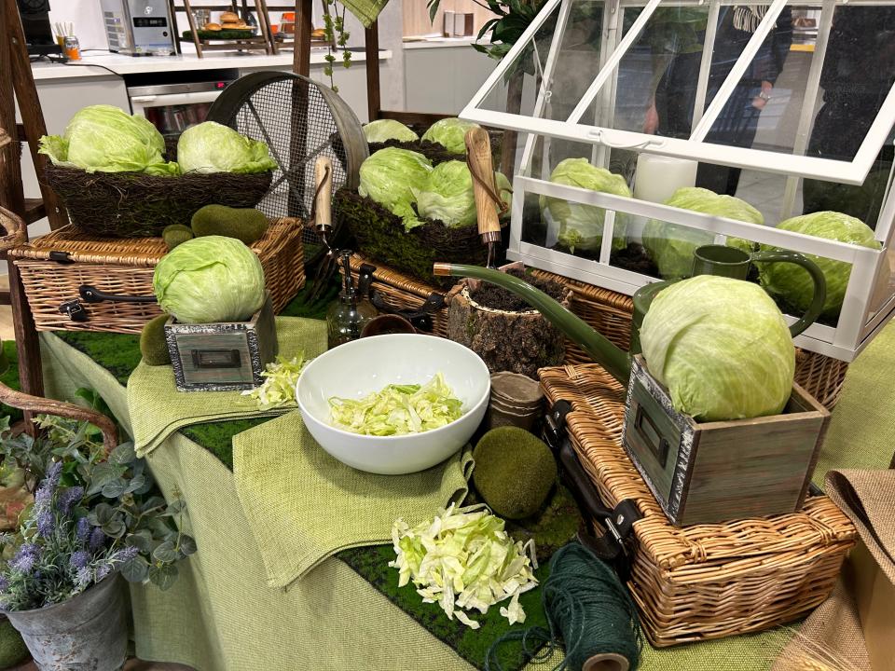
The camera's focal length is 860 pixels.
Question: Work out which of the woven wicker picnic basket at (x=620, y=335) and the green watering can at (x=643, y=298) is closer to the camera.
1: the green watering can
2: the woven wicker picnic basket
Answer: 1

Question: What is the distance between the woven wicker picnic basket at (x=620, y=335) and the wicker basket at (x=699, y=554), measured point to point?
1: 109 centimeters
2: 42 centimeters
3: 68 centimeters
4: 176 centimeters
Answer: 2

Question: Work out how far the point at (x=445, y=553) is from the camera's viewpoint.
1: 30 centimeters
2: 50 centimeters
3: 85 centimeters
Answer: 3

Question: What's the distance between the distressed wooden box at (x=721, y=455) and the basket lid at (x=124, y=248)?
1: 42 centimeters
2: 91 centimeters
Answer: 2

